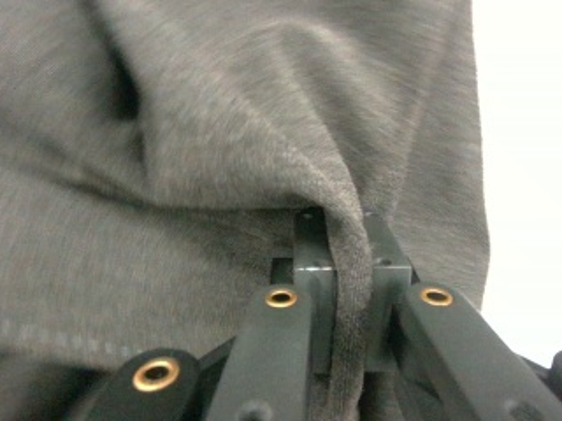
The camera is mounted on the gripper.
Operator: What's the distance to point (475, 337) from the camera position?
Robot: Somewhere near 2.4 inches.
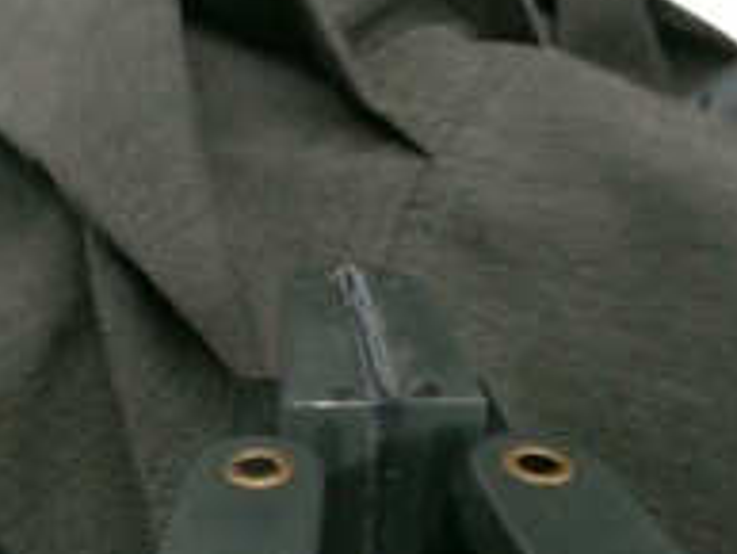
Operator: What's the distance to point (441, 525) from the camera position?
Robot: Somewhere near 3.5 inches.
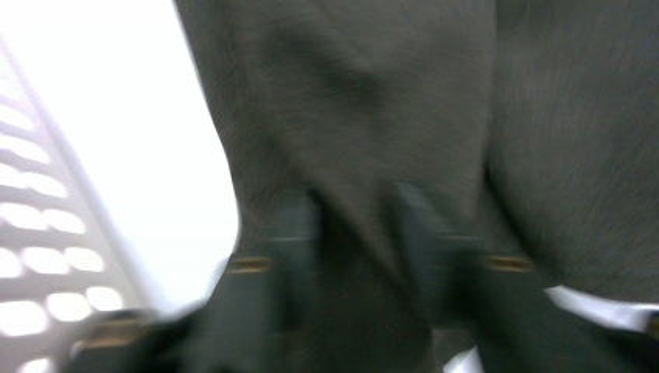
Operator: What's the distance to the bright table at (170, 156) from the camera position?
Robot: Somewhere near 5.6 inches.
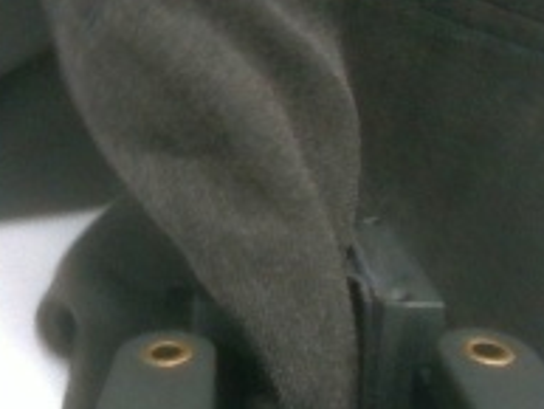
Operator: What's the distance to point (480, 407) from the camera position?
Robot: Somewhere near 2.5 inches.
